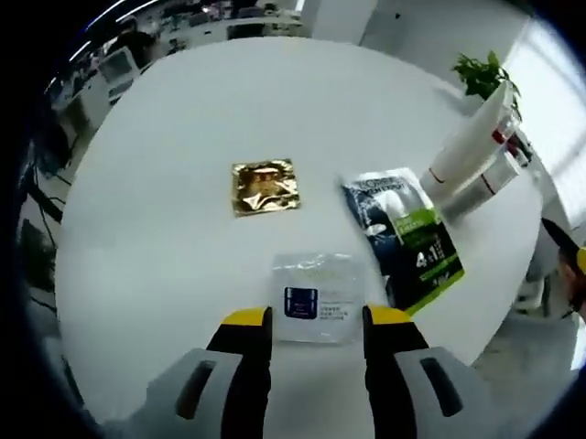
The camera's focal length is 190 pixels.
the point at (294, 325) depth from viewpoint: 13.3 cm.
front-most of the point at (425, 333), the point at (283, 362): The point at (283, 362).
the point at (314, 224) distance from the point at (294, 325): 8.9 cm.
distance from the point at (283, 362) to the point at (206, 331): 6.5 cm.
